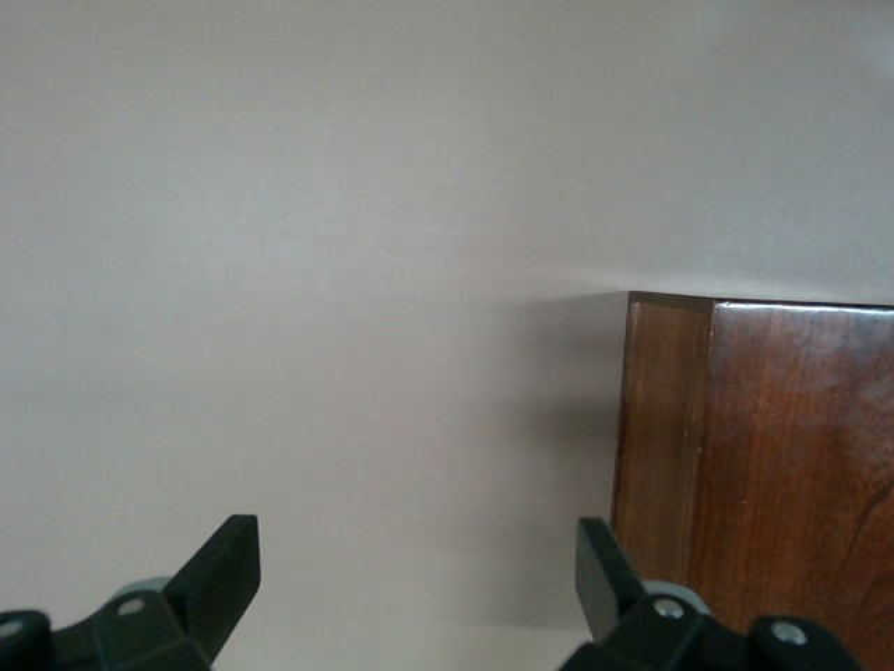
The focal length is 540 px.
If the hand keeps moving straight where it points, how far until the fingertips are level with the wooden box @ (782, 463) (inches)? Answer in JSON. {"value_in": 9.2}
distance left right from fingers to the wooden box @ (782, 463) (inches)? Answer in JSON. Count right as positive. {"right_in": 10.1}
